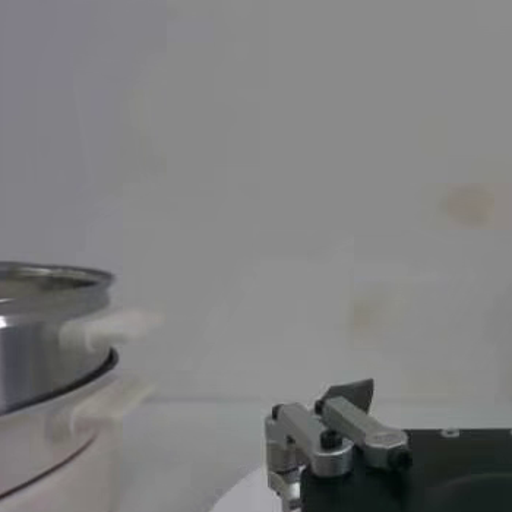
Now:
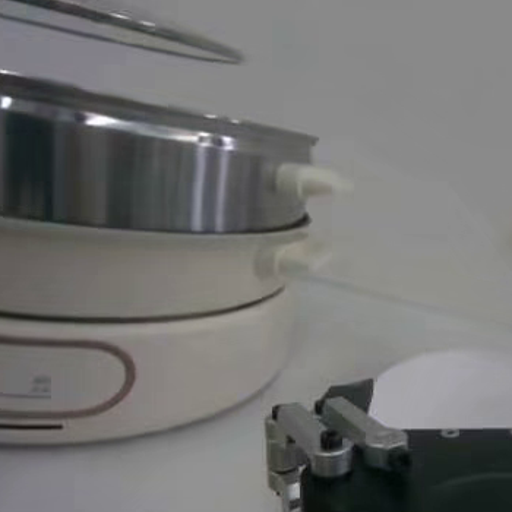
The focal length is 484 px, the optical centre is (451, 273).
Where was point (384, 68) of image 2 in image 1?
[195, 176]
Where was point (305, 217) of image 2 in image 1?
[110, 356]
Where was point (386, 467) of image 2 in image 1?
on the gripper
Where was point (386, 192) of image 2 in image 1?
[218, 295]
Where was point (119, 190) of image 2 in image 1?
out of view
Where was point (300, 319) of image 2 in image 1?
[135, 450]
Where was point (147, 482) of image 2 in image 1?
out of view
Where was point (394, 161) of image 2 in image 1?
[220, 264]
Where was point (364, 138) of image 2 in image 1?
[186, 245]
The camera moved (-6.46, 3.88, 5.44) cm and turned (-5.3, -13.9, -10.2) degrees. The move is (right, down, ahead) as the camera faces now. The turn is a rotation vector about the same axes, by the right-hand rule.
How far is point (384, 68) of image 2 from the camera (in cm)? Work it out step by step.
Same point in image 1: (195, 176)
Lens distortion: small
Corrected for the turn = (195, 176) rotated by (5.3, 13.9, 10.2) degrees = (349, 108)
Parallax in y = 108 - 68 = 40 px
Pixels from centre = 108 - 273 = -165 px
Depth = (focal length * move down - pixels from centre * move ahead) / parallax = (484 * 3.88 - (-165) * 5.44) / 40 = (1877.92 - (-897.6)) / 40 = 2775.52 / 40 = 69.4 cm
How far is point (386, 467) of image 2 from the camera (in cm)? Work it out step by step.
Same point in image 1: it moves with the camera, so can't triangulate
Depth: about 14.8 cm
